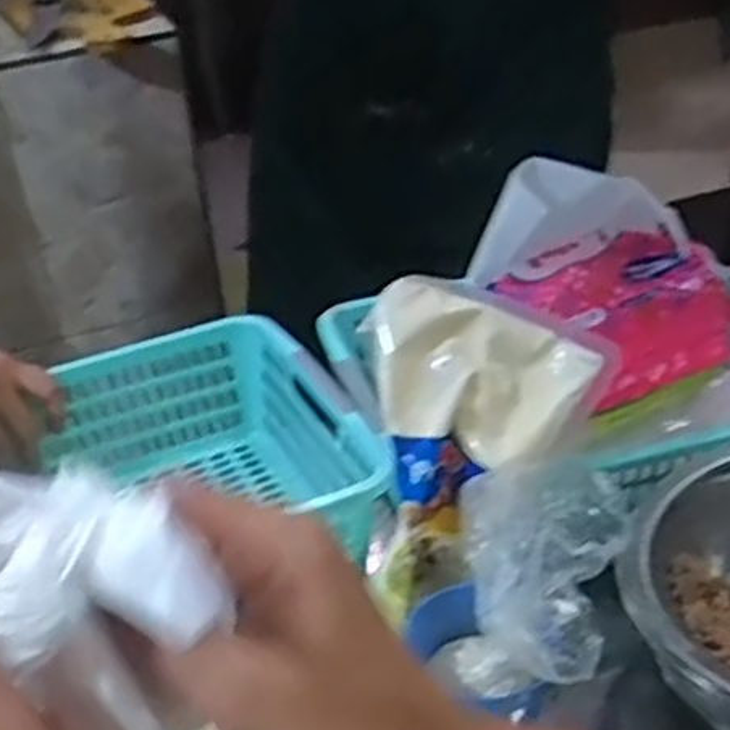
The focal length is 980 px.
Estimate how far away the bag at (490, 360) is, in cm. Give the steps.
Edges: (368, 321), (594, 401)
Actual size ≈ 13.3 cm
Size in the image = √((594 − 368)² + (401 − 321)²) = 240 px
Depth = focal length × actual size ÷ size in the image = 980 × 13.3 ÷ 240 = 54.3 cm
